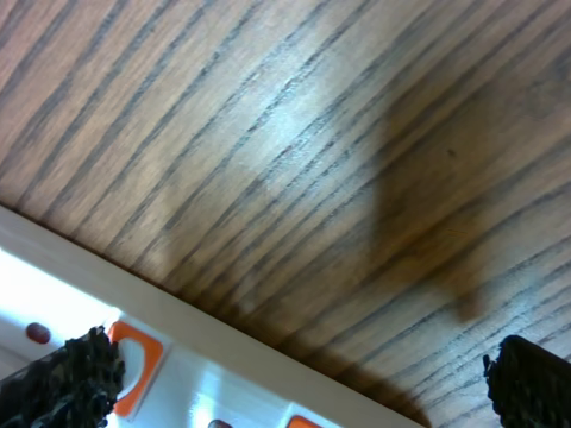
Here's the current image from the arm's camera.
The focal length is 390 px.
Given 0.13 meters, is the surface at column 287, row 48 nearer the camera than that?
yep
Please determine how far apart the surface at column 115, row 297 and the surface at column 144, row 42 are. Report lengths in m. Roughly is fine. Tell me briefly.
I get 0.07 meters.
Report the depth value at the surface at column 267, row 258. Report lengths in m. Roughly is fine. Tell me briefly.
It's 0.11 meters away.
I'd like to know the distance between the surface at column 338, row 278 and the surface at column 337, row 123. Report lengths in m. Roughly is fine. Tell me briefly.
That's roughly 0.04 meters.
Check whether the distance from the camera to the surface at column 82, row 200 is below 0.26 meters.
yep
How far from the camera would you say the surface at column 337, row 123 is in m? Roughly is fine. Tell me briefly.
The depth is 0.10 meters.
